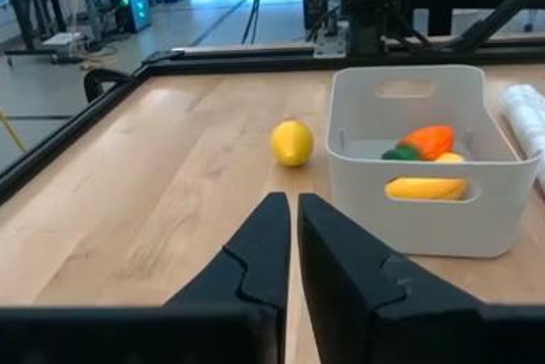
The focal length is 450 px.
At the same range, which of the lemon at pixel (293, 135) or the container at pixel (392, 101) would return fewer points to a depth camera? The lemon
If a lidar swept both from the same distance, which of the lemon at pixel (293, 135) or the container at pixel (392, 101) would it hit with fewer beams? The lemon
